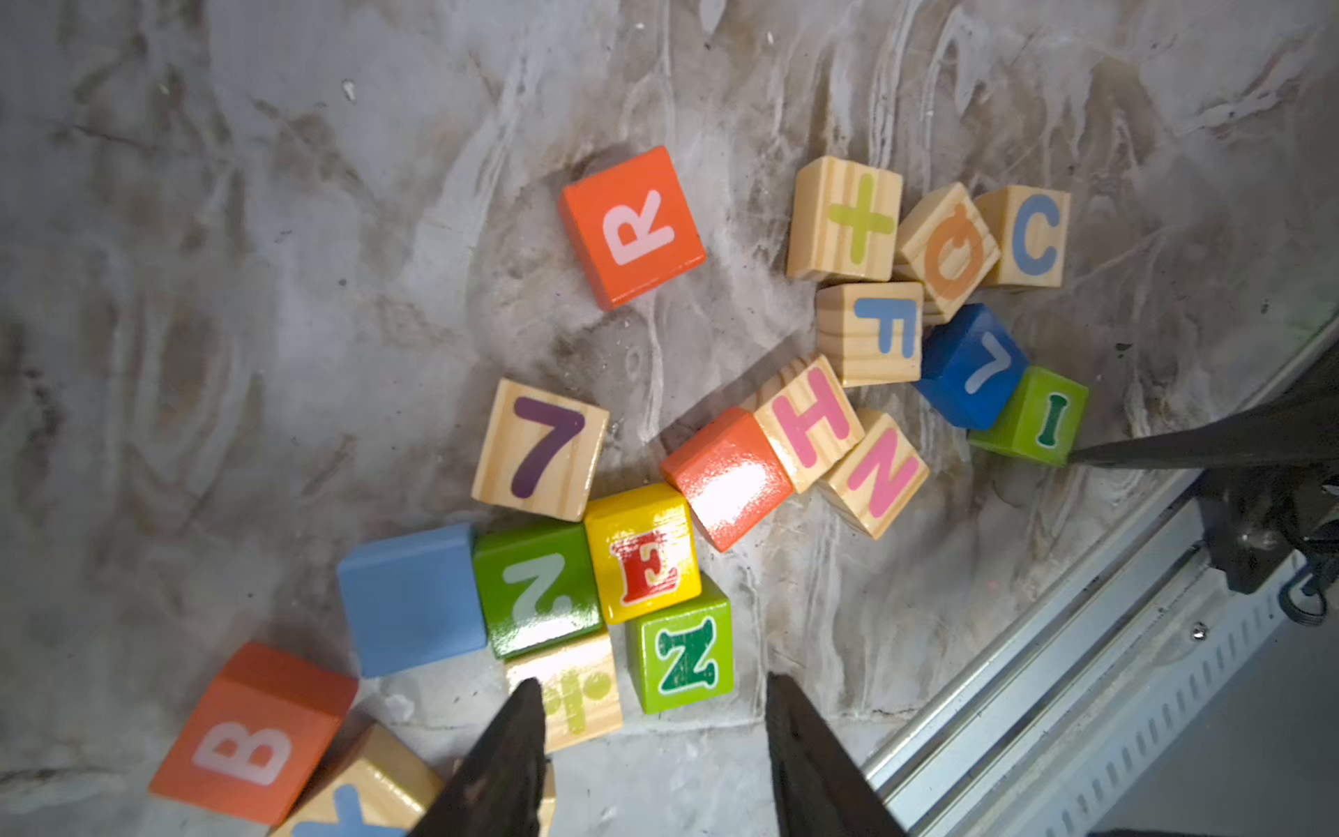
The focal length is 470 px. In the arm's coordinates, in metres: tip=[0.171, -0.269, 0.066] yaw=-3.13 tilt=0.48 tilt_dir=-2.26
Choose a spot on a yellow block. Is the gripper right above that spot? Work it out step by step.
Yellow block: at (639, 524)
Spot straight below the gripper: (620, 615)
Offset right in the picture ~ 0.005 m
Offset up in the picture ~ 0.023 m
Picture right, in the arm's axes = (cos(yaw), sin(yaw)) = (cos(-3.13), sin(-3.13)) = (-1.000, -0.012)
Picture up, in the arm's axes = (-sin(yaw), cos(yaw)) = (0.012, -1.000)
Move = offset right * picture right + offset up * picture up = 0.005 * (-1.000, -0.012) + 0.023 * (0.012, -1.000) = (-0.005, -0.023) m
Goal = tip + move = (0.171, -0.269) + (-0.005, -0.023) = (0.166, -0.292) m
Distance to move = sqrt((-0.005)**2 + (-0.023)**2) = 0.024 m
Lined up (within 0.02 m)? 0.024 >= 0.02, so no
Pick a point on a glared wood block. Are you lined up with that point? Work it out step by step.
Glared wood block: at (848, 196)
Spot straight below the gripper: (620, 615)
Offset right in the picture ~ 0.069 m
Offset up in the picture ~ 0.110 m
Picture right, in the arm's axes = (cos(yaw), sin(yaw)) = (cos(-3.13), sin(-3.13)) = (-1.000, -0.012)
Picture up, in the arm's axes = (-sin(yaw), cos(yaw)) = (0.012, -1.000)
Move = offset right * picture right + offset up * picture up = 0.069 * (-1.000, -0.012) + 0.110 * (0.012, -1.000) = (-0.068, -0.111) m
Goal = tip + move = (0.171, -0.269) + (-0.068, -0.111) = (0.103, -0.380) m
Distance to move = sqrt((-0.068)**2 + (-0.111)**2) = 0.130 m
Lined up (within 0.02 m)? 0.130 >= 0.02, so no
